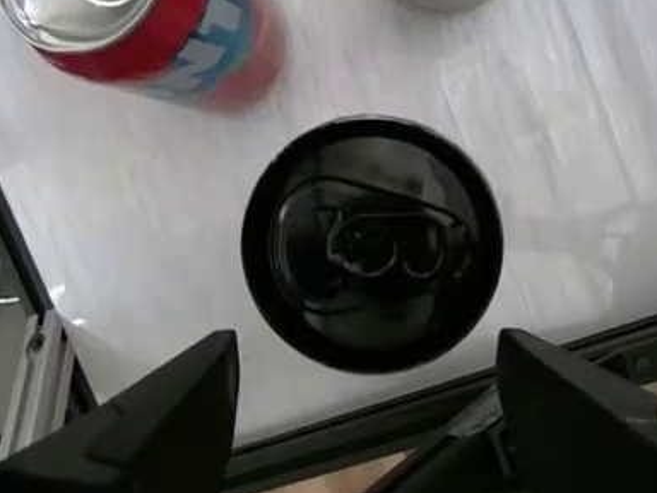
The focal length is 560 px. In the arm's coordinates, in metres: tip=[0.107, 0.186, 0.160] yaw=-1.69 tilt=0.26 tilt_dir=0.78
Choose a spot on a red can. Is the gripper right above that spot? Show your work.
Red can: at (129, 16)
Spot straight below the gripper: (384, 339)
Gap right in the picture ≈ -0.073 m
Gap up in the picture ≈ 0.075 m
Picture right, in the arm's axes = (cos(yaw), sin(yaw)) = (cos(-1.69), sin(-1.69)) = (-0.119, -0.993)
Picture up, in the arm's axes = (-sin(yaw), cos(yaw)) = (0.993, -0.119)
Move = gap right · picture right + gap up · picture up = -0.073 · (-0.119, -0.993) + 0.075 · (0.993, -0.119) = (0.083, 0.064) m
Goal = tip + move = (0.107, 0.186) + (0.083, 0.064) = (0.190, 0.250) m
Distance to move = √(0.083² + 0.064²) = 0.105 m
Lined up (within 0.02 m)? 0.105 ≥ 0.02, so no
